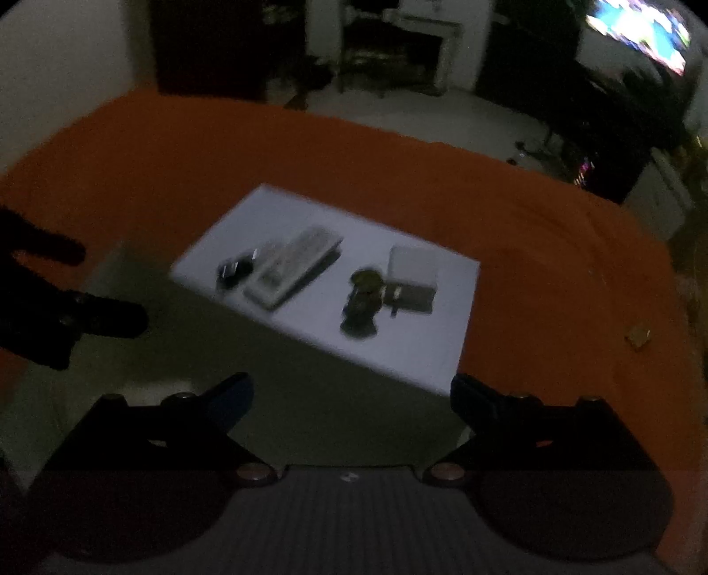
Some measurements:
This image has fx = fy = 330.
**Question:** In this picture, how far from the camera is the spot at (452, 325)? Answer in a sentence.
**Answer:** From the lens, the spot at (452, 325) is about 37.3 cm away.

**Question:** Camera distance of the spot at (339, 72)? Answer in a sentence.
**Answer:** The camera sees the spot at (339, 72) at a depth of 223.5 cm.

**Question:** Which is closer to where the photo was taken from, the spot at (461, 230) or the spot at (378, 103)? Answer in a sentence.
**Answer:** From the camera's viewpoint, the closer of the spot at (461, 230) and the spot at (378, 103) is the spot at (461, 230).

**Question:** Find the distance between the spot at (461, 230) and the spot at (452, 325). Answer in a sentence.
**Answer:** From the spot at (461, 230) to the spot at (452, 325) it is 20.9 cm.

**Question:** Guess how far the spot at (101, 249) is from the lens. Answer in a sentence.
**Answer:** The camera is separated from the spot at (101, 249) by 43.2 cm.

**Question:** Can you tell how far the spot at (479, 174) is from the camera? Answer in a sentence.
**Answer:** Looking through the camera, the spot at (479, 174) is about 63.2 cm away.

